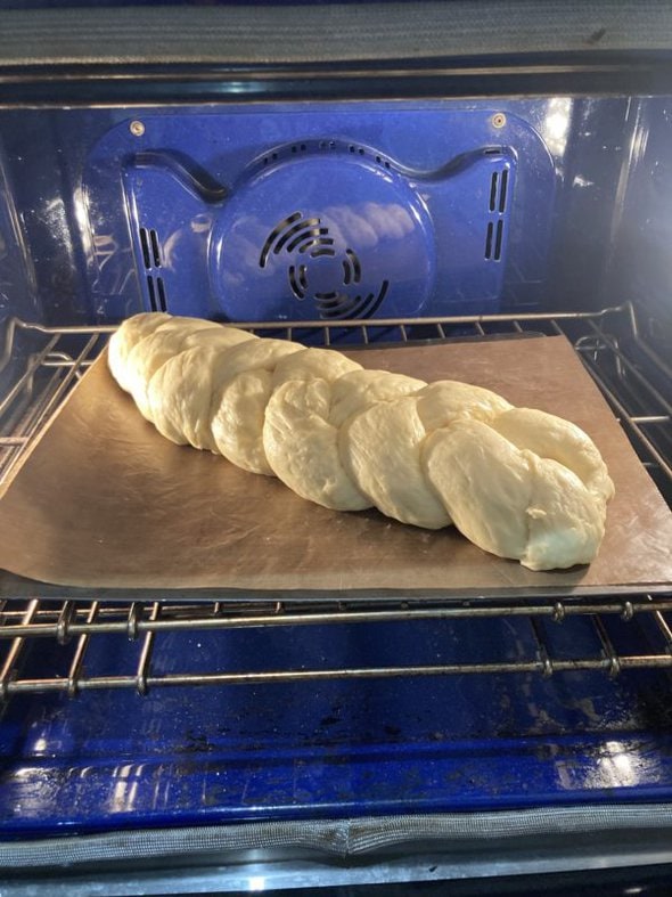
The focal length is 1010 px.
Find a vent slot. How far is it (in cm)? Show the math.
Location: (497, 214)
Endpoints: (492, 260), (501, 169)
Size in pixels = sqrt((501 - 492)^2 + (260 - 169)^2) = 91 px
Actual size ≈ 8.5 cm
Distance = focal length * actual size / size in pixels = 1010 * 8.5 / 91 = 94.3 cm
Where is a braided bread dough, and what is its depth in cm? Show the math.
Location: (371, 435)
Endpoints: (108, 353), (604, 514)
Size in pixels = sqrt((604 - 108)^2 + (514 - 353)^2) = 521 px
Actual size ≈ 41.9 cm
Distance = focal length * actual size / size in pixels = 1010 * 41.9 / 521 = 81.2 cm
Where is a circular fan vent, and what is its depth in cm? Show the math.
Location: (321, 239)
Endpoints: (212, 244), (431, 235)
Size in pixels = sqrt((431 - 212)^2 + (244 - 235)^2) = 219 px
Actual size ≈ 20.3 cm
Distance = focal length * actual size / size in pixels = 1010 * 20.3 / 219 = 93.6 cm
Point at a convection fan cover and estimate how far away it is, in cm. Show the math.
Location: (316, 212)
Endpoints: (90, 219), (551, 205)
Size in pixels = sqrt((551 - 90)^2 + (219 - 205)^2) = 461 px
Actual size ≈ 42.4 cm
Distance = focal length * actual size / size in pixels = 1010 * 42.4 / 461 = 92.9 cm
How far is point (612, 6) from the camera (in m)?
0.656
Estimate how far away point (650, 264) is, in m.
0.947
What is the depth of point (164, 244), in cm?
93.9
